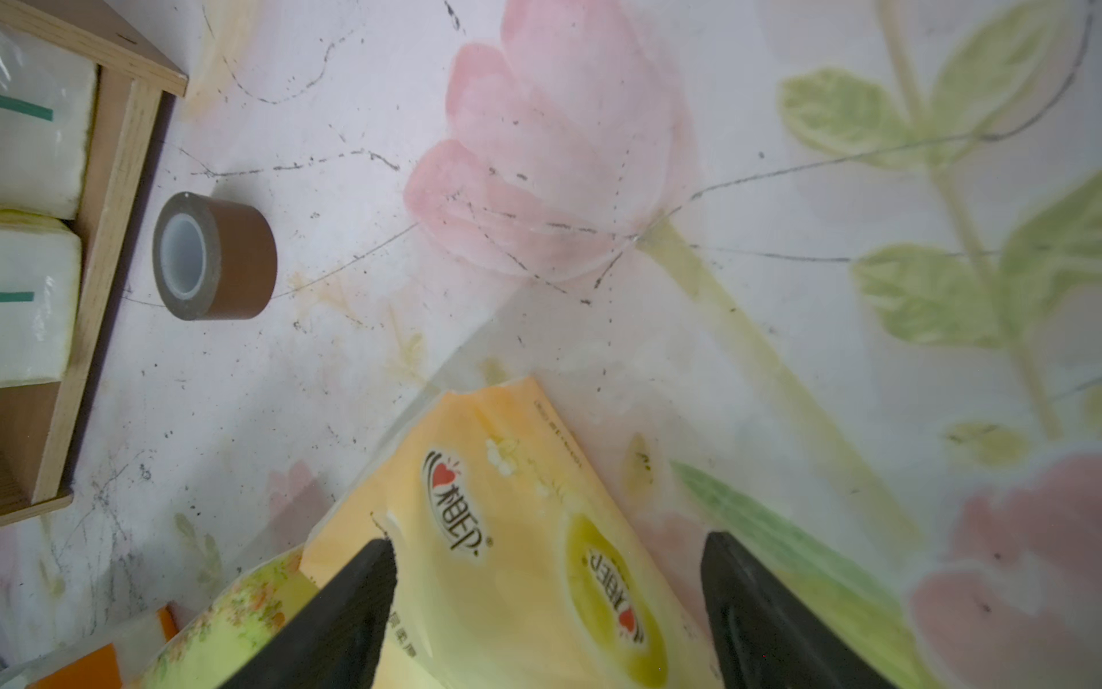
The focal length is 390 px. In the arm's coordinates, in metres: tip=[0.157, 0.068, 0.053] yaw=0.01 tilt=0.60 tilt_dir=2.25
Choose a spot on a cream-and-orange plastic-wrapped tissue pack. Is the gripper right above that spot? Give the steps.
Cream-and-orange plastic-wrapped tissue pack: at (534, 596)
Where the gripper would land: (550, 553)
Offset right in the image ≈ -0.003 m
Offset up in the image ≈ -0.009 m
Image right, in the arm's axes = (cos(yaw), sin(yaw)) = (cos(0.01), sin(0.01)) = (1.000, 0.010)
Image up, in the arm's axes = (-sin(yaw), cos(yaw)) = (-0.010, 1.000)
Move = offset right × image right + offset up × image up = -0.003 × (1.000, 0.010) + (-0.009) × (-0.010, 1.000) = (-0.003, -0.009) m
New position = tip + move = (0.157, 0.068) + (-0.003, -0.009) = (0.154, 0.059) m
Distance to move = √((-0.003)² + (-0.009)²) = 0.009 m
Lined up (within 0.02 m)? 0.009 < 0.02, so yes
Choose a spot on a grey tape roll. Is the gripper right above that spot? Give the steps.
Grey tape roll: at (212, 237)
Where the gripper would land: (550, 553)
Offset right in the image ≈ -0.169 m
Offset up in the image ≈ 0.091 m
Image right, in the arm's axes = (cos(yaw), sin(yaw)) = (cos(0.01), sin(0.01)) = (1.000, 0.010)
Image up, in the arm's axes = (-sin(yaw), cos(yaw)) = (-0.010, 1.000)
Move = offset right × image right + offset up × image up = -0.169 × (1.000, 0.010) + 0.091 × (-0.010, 1.000) = (-0.170, 0.089) m
New position = tip + move = (0.157, 0.068) + (-0.170, 0.089) = (-0.013, 0.157) m
Distance to move = √((-0.170)² + 0.089²) = 0.192 m
Lined up (within 0.02 m)? 0.192 ≥ 0.02, so no
